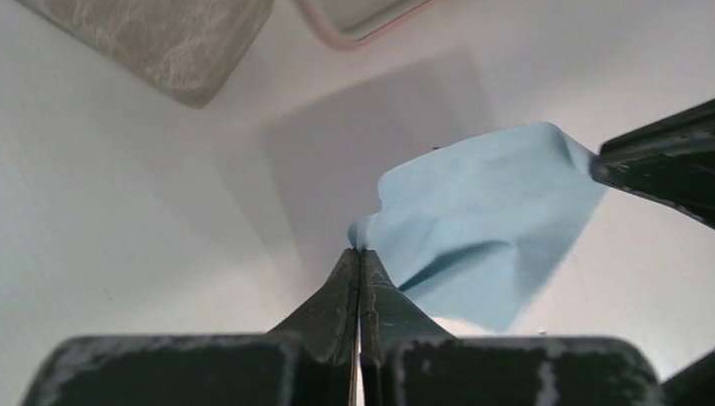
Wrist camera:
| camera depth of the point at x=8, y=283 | 18.6 centimetres |
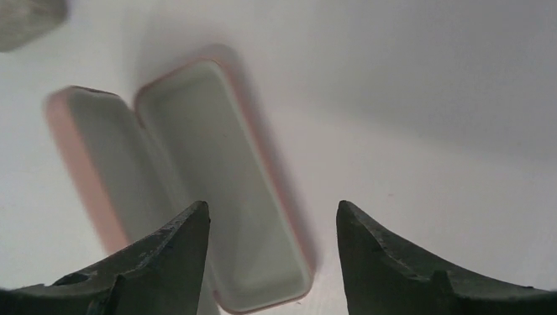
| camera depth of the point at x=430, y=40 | 20.3 centimetres |
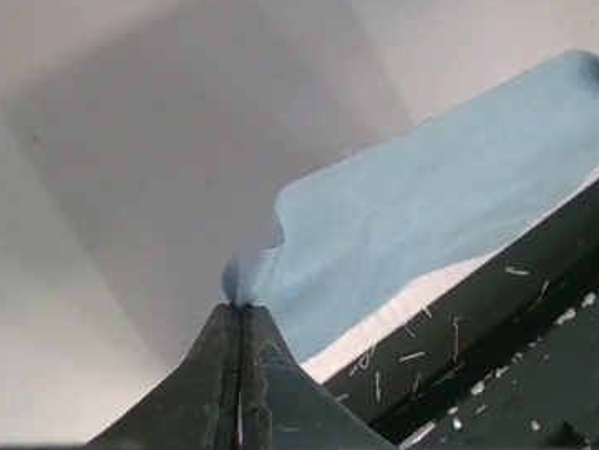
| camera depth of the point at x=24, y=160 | 24.2 centimetres |
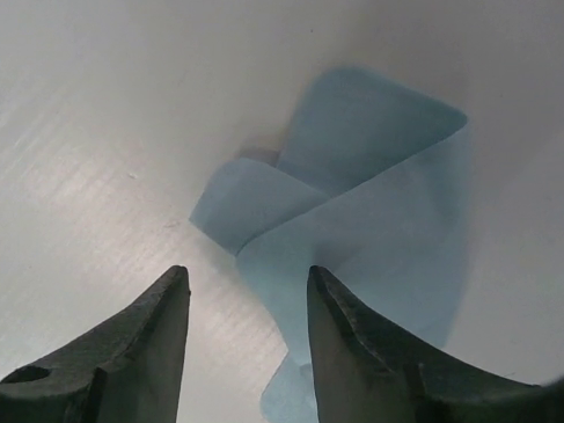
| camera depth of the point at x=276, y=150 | 15.7 centimetres |
